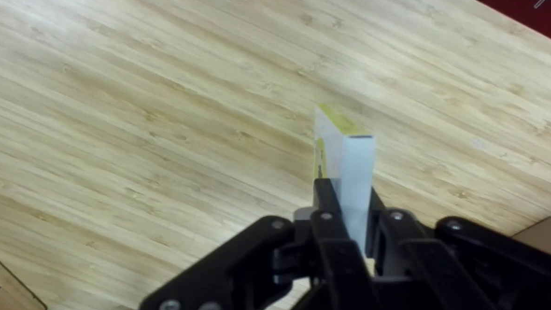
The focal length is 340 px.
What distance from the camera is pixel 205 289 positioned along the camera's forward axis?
0.089 meters

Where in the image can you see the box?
[357, 165]

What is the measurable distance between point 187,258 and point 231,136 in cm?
12.3

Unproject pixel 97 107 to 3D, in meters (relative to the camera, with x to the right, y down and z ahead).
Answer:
(-0.143, -0.038, 0.279)

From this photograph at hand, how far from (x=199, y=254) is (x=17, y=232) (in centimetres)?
16.5

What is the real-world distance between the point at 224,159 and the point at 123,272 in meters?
0.149

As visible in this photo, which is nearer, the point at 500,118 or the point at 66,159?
the point at 500,118

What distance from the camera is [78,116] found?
11.12 inches

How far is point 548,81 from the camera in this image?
0.829ft

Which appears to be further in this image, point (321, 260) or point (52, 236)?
point (52, 236)

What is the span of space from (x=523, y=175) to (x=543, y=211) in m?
0.039

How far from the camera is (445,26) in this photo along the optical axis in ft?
0.811

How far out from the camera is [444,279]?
8.6cm

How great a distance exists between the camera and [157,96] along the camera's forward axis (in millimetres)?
274

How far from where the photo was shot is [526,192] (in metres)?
0.277

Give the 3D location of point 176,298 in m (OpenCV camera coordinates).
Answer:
(-0.025, 0.036, 0.086)

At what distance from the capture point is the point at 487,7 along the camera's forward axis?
242 mm
